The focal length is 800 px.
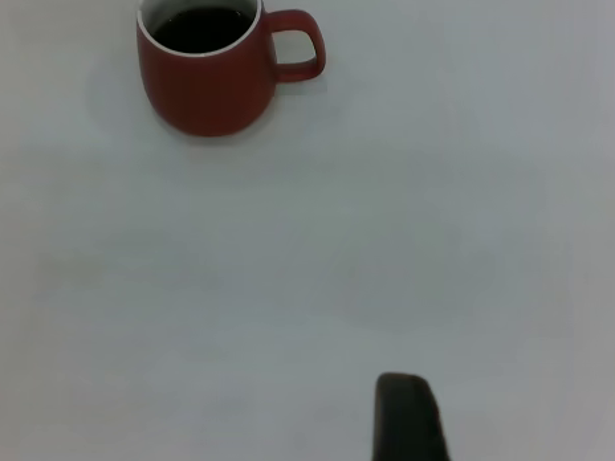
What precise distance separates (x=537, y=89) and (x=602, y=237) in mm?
124

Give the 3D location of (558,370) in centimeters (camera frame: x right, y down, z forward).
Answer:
(15.1, 8.4, 50.1)

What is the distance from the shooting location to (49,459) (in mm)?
466

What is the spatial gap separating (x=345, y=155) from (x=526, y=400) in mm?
200

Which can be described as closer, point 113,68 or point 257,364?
point 257,364

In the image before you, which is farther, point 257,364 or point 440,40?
point 440,40

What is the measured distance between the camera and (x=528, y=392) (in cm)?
49.4

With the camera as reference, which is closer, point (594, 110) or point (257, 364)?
point (257, 364)

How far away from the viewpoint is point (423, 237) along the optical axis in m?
0.54

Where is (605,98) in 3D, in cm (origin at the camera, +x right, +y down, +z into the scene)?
(21.5, -9.6, 59.7)

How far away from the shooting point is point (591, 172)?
56.8cm

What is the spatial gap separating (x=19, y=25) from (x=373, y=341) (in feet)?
1.20

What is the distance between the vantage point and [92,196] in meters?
0.55

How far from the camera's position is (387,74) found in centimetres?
60.3

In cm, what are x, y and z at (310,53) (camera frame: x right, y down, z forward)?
(0.3, -13.4, 60.9)

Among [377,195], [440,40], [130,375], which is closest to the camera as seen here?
[130,375]

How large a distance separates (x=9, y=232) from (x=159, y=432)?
17.2 centimetres

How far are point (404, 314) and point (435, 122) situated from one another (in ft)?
0.50

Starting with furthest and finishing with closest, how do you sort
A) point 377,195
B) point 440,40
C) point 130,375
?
point 440,40 → point 377,195 → point 130,375

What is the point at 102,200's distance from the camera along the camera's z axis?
0.55m

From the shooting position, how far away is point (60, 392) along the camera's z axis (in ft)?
1.59

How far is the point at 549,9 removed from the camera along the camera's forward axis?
63.6 centimetres

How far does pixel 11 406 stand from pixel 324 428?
0.19 meters
